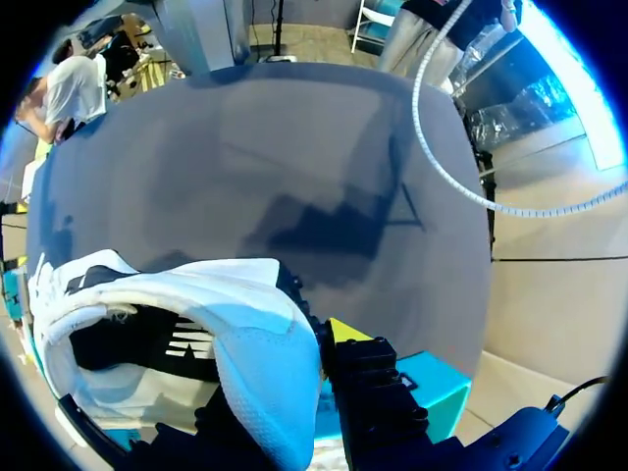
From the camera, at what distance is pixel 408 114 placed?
0.36 m

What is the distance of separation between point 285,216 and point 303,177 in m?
0.07

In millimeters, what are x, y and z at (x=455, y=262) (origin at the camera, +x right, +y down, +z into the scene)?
(298, 46, 355)

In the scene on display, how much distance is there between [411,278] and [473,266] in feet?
0.62

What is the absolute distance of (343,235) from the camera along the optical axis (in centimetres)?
32.5

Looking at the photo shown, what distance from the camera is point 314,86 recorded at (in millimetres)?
338

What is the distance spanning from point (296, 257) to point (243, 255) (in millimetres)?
81

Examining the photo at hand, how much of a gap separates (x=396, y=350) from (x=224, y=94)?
1.970 feet

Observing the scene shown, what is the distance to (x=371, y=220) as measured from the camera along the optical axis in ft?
1.09

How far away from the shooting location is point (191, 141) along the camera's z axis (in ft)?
0.98

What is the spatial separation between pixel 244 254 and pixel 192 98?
0.35 meters

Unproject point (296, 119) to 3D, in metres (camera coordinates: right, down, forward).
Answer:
(-0.028, -0.218, 0.328)

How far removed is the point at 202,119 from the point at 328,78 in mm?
272

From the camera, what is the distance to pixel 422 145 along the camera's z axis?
0.36 metres

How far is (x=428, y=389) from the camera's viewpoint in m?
0.22

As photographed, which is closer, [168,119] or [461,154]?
[168,119]

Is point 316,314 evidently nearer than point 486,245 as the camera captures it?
Yes

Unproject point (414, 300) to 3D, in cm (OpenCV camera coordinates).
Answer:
(18.7, 11.0, 33.6)

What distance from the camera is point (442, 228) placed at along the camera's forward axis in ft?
1.16

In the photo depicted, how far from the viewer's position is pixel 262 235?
30.8 cm

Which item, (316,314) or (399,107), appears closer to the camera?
(316,314)
